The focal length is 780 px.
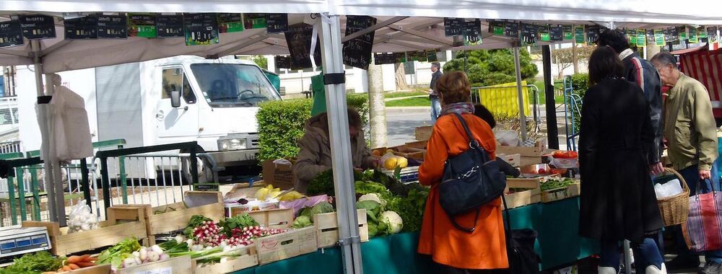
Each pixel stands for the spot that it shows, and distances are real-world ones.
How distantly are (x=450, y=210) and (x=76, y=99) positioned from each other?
405 centimetres

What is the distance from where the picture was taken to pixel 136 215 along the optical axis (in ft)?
14.8

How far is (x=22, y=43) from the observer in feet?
12.1

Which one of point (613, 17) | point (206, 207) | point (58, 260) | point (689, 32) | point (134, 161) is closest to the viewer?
point (58, 260)

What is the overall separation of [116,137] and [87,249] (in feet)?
30.0

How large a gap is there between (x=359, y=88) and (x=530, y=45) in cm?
3033

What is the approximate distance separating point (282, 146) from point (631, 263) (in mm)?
7809

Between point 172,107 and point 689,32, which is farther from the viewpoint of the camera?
point 172,107

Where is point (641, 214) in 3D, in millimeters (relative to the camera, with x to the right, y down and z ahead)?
(1811, 501, 5023)

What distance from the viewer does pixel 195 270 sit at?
388 centimetres

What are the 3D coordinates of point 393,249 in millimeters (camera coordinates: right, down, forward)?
(201, 693, 4770)

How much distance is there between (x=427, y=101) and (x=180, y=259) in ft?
95.5

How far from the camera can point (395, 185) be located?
565 centimetres

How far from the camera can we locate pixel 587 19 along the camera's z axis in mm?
5680

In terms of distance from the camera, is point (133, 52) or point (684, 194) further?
point (133, 52)

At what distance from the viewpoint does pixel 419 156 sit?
7.82 metres

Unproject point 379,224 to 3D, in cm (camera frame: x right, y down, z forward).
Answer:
(11, 53, 472)

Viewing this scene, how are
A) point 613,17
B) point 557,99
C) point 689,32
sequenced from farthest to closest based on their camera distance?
1. point 557,99
2. point 689,32
3. point 613,17

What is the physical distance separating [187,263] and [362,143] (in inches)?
127

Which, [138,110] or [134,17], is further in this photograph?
[138,110]

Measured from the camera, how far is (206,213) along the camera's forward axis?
4797mm

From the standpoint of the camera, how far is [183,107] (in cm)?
1236

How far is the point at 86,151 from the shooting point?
698 cm
